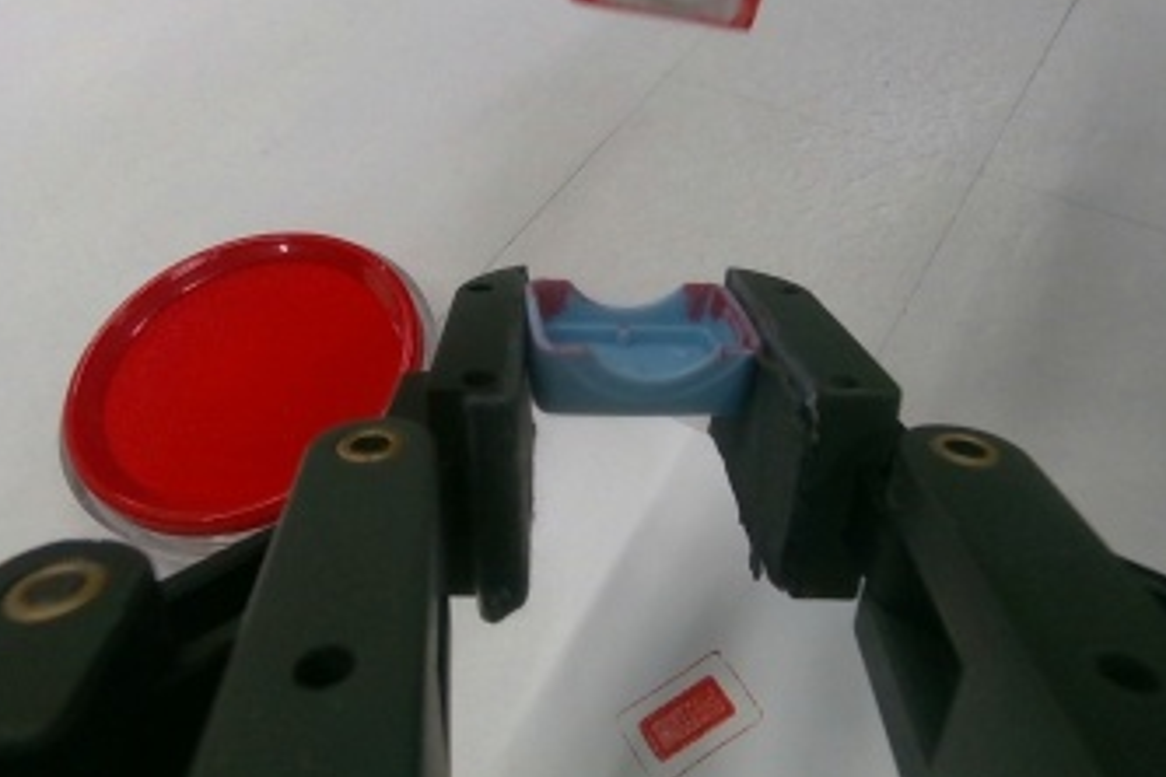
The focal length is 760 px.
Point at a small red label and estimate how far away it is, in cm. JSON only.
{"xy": [702, 708], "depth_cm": 13.0}
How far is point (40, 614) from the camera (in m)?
0.06
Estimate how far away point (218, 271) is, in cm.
17.7
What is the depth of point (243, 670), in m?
0.05
